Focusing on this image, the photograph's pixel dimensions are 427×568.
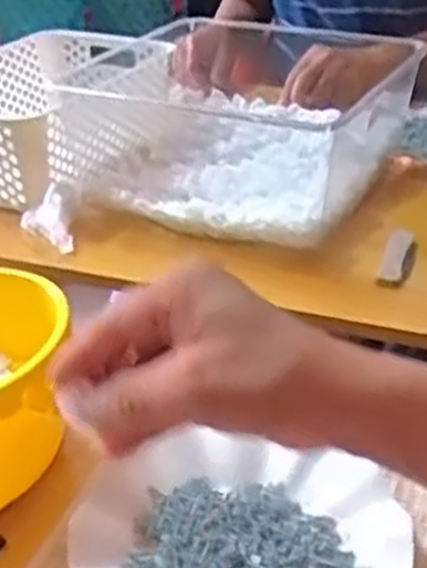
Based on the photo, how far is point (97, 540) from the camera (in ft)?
1.638

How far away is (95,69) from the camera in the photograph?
113.1 cm

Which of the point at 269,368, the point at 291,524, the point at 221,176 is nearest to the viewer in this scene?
the point at 269,368

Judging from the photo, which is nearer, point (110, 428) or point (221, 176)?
point (110, 428)

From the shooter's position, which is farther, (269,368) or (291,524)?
(291,524)

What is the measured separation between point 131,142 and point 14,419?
559 millimetres

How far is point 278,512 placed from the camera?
521 millimetres

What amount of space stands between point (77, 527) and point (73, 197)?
0.455 m

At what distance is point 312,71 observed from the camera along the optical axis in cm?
111.4

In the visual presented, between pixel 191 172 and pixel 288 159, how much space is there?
10.6cm

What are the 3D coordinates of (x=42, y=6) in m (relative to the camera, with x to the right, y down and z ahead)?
(-0.314, -0.511, 1.613)

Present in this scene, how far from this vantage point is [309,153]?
37.02 inches

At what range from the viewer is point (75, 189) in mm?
892

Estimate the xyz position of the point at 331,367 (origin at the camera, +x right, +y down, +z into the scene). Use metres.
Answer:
(0.048, 0.034, 0.364)

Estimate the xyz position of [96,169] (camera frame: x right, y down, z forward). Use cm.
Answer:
(-12.7, -12.4, 95.8)

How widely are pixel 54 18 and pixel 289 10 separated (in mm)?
499

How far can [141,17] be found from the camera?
5.917 ft

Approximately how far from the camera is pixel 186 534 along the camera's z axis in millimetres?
507

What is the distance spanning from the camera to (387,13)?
1.335 metres

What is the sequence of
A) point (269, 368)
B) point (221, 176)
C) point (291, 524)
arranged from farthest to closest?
point (221, 176) > point (291, 524) > point (269, 368)

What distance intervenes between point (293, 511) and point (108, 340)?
185mm

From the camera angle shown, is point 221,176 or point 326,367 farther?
point 221,176

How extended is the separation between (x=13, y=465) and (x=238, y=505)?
13.2 cm
